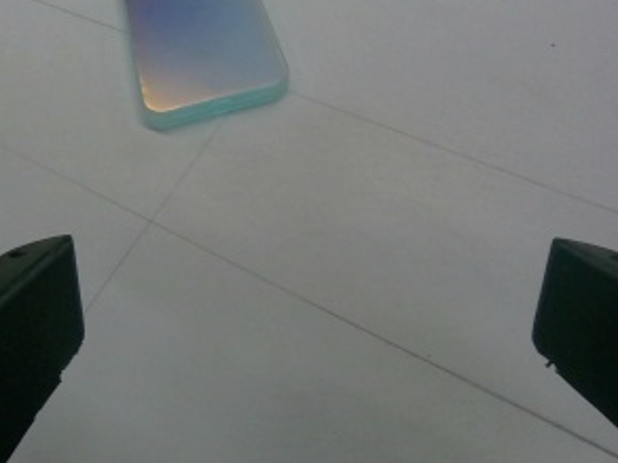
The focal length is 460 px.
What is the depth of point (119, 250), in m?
0.20
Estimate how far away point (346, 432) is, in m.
0.16
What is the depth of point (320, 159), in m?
0.21
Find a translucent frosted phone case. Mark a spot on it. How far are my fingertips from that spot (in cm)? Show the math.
Where the fingertips would meet: pixel (300, 254), depth: about 11.2 cm
Translucent frosted phone case: pixel (210, 64), depth: about 23.1 cm
Ahead = object depth - fingertip depth = 23.1 - 11.2 = 11.9 cm
Right of the fingertips: about -3.6 cm
Down from the fingertips: about -8.9 cm
Straight-line distance = sqrt(ahead^2 + right^2 + down^2) = sqrt(11.9^2 + (-3.6)^2 + (-8.9)^2) = 15.3 cm
